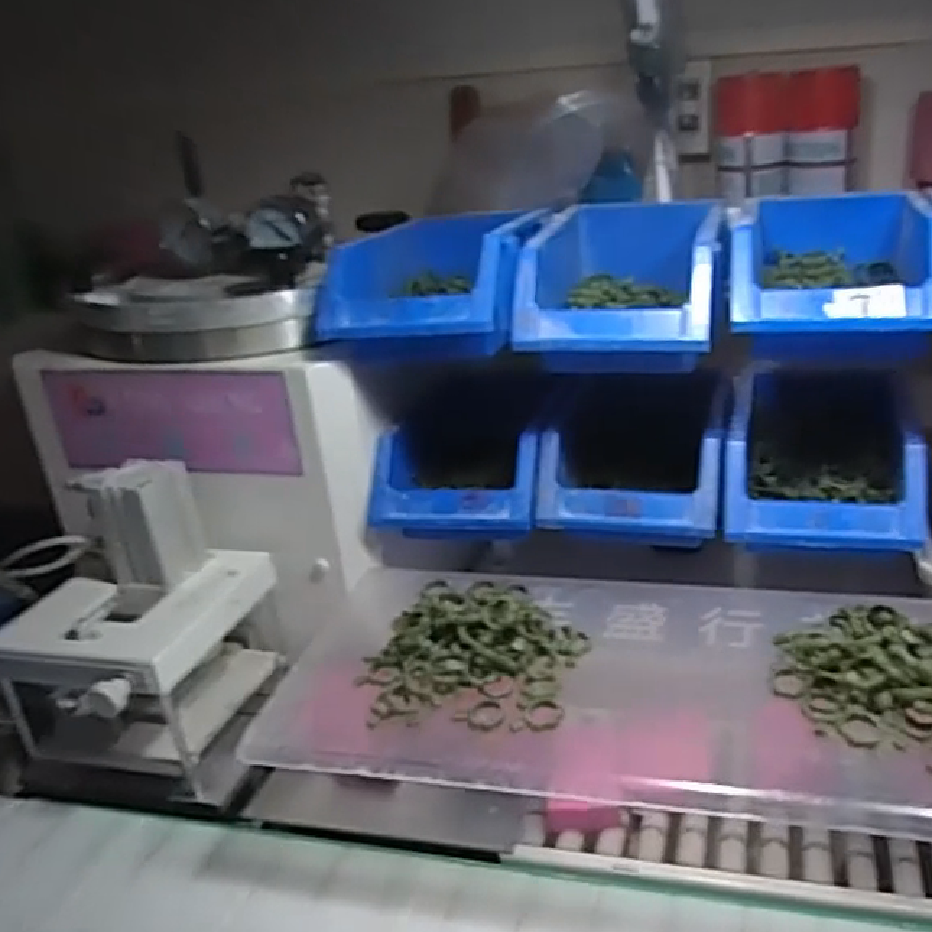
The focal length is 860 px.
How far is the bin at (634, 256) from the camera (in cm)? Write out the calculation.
Endpoints: (513, 286), (716, 286)
Actual size ≈ 13.9 cm
Size in the image = 716 − 513 = 203 px
Depth = focal length × actual size ÷ size in the image = 860 × 13.9 ÷ 203 = 58.9 cm
